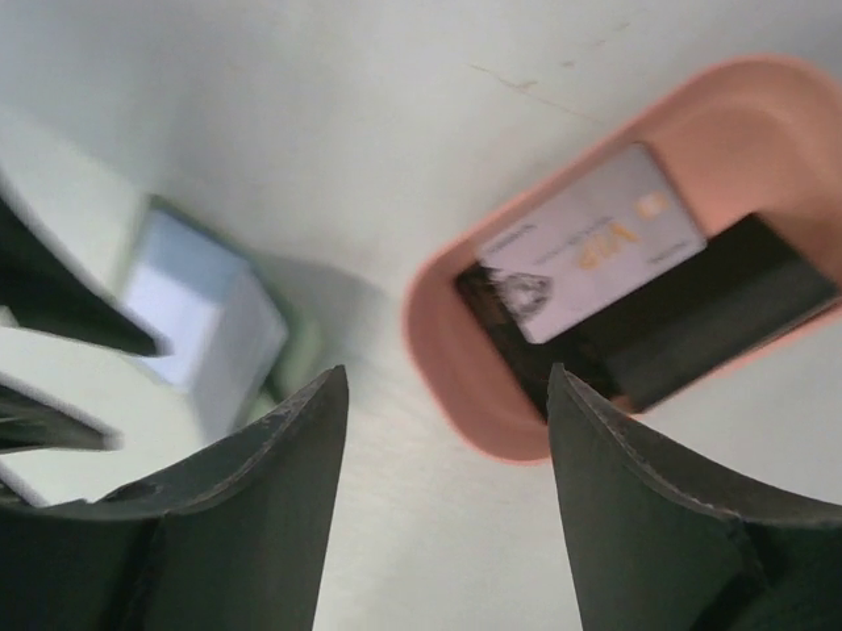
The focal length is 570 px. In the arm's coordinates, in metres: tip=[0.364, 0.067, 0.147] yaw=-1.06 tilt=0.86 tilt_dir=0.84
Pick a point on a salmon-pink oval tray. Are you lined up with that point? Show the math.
Salmon-pink oval tray: pixel (762, 141)
Where the gripper would land if lowered straight down: (538, 328)
Offset right in the image ~ 0.091 m
Offset up in the image ~ 0.080 m
Image right, in the arm's axes = (cos(yaw), sin(yaw)) = (cos(-1.06), sin(-1.06)) = (0.489, -0.872)
Image up, in the arm's axes = (-sin(yaw), cos(yaw)) = (0.872, 0.489)
Move = offset right * image right + offset up * image up = 0.091 * (0.489, -0.872) + 0.080 * (0.872, 0.489) = (0.114, -0.040) m
Target = tip + move = (0.364, 0.067) + (0.114, -0.040) = (0.478, 0.027) m
Distance to move = sqrt(0.114**2 + (-0.040)**2) = 0.121 m
Lined up (within 0.02 m)? 0.121 >= 0.02, so no
